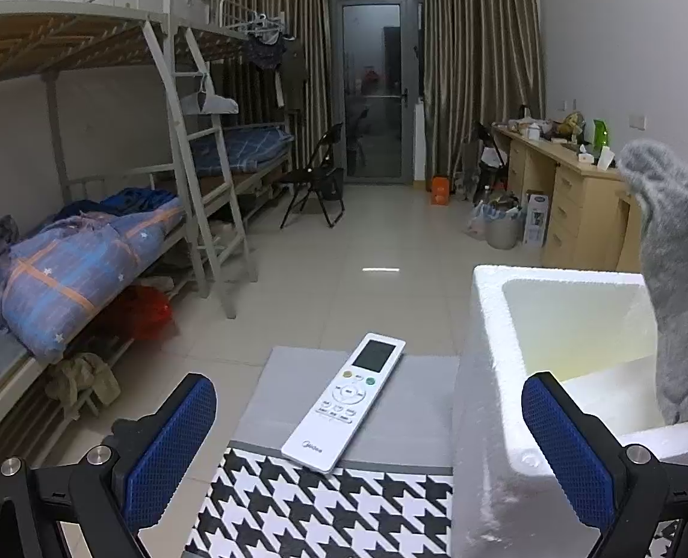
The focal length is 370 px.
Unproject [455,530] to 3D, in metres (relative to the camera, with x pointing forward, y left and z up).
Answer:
(0.214, -0.077, -0.183)

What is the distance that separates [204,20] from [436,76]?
2.47m

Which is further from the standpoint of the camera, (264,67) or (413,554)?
(264,67)

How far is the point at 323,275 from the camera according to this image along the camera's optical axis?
2.16 meters

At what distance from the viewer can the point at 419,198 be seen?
334.6 centimetres

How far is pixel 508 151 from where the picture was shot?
107.18 inches

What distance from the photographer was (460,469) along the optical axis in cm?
23.6

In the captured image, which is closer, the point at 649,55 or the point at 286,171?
the point at 649,55

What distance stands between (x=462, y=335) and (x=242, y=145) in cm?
242.9

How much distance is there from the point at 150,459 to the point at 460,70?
3.68 m

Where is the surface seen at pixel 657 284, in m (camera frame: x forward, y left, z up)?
(0.147, -0.167, -0.004)

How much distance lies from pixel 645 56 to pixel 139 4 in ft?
11.73

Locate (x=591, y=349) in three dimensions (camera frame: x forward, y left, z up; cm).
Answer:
(26.1, -20.9, -6.2)

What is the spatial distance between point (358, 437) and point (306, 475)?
6.2 centimetres

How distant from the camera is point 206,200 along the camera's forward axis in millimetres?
1665

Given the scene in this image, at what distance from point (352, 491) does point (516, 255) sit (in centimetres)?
231.3

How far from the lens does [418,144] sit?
3.47 metres

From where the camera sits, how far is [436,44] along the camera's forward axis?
113.83 inches

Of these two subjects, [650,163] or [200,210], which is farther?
[200,210]

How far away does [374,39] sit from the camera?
3119 mm

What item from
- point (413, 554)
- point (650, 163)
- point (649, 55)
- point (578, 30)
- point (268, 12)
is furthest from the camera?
point (268, 12)

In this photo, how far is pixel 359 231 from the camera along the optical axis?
8.917 feet

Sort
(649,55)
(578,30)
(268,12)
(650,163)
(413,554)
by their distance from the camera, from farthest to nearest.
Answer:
(268,12) → (578,30) → (649,55) → (413,554) → (650,163)
